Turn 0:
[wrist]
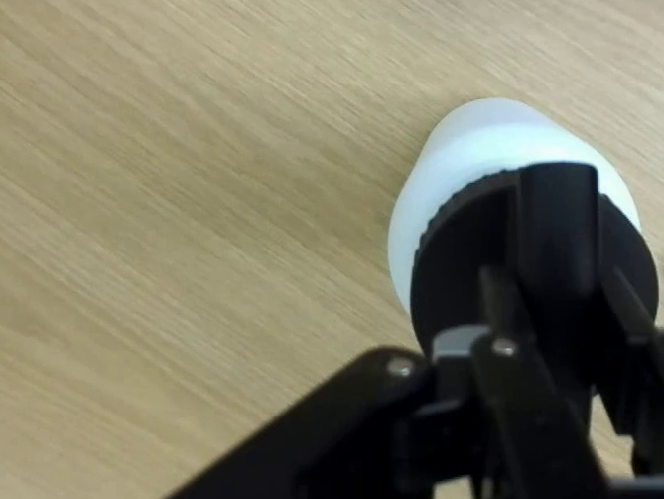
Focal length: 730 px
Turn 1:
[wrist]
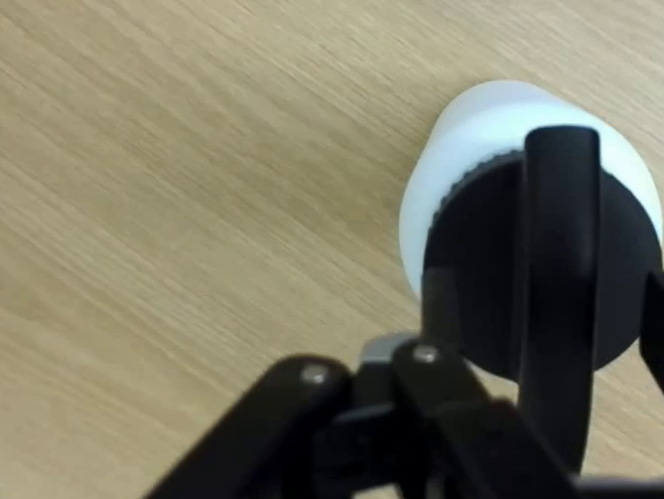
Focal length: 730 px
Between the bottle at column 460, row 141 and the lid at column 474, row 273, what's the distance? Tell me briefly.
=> About 5.1 cm.
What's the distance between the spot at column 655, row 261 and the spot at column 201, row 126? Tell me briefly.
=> Around 32.4 cm, point to point.
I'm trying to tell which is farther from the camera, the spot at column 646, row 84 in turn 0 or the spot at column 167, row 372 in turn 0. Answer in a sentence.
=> It would be the spot at column 167, row 372 in turn 0.
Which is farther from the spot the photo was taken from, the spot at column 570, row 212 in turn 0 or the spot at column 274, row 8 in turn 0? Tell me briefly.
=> Probably the spot at column 274, row 8 in turn 0.
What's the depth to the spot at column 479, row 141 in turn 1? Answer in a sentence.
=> I'd say 23.0 cm.
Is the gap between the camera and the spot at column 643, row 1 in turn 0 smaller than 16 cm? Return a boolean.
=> False
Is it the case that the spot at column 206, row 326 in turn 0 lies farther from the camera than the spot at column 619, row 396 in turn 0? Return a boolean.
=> True
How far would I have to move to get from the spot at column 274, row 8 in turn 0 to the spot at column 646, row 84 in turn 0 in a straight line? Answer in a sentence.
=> I get 22.6 cm.
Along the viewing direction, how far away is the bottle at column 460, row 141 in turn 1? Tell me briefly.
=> Around 23.8 cm.
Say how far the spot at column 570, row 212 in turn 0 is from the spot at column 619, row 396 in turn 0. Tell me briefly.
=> roughly 4.1 cm
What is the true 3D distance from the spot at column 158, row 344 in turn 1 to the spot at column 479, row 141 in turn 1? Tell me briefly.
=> ~33.3 cm
